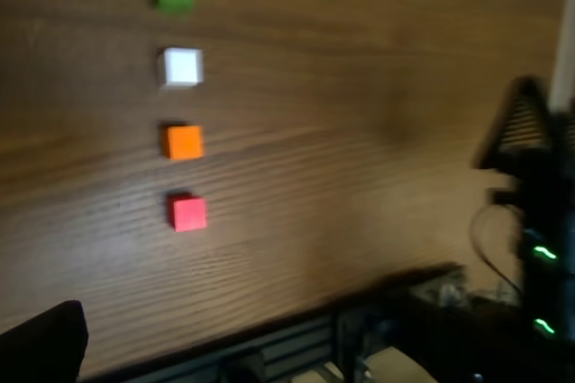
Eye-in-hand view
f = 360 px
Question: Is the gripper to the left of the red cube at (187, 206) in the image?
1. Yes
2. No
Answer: 2.

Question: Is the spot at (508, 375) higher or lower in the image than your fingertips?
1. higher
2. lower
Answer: 2.

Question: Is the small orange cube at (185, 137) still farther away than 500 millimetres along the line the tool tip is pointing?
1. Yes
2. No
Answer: 2.

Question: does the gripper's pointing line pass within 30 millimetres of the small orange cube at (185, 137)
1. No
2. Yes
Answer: 1.

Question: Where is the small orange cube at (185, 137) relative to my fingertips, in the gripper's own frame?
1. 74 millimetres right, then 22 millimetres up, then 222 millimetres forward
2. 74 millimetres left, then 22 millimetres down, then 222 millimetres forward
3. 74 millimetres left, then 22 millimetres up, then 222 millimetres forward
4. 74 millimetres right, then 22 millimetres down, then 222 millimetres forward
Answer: 2.

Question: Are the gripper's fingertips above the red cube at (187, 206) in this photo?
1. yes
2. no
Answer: 2.

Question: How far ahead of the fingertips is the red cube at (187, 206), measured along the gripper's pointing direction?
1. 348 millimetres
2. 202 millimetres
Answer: 2.

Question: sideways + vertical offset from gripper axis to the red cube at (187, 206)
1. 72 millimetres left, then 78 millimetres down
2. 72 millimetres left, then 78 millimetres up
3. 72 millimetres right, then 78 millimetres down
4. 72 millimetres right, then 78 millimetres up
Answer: 1.

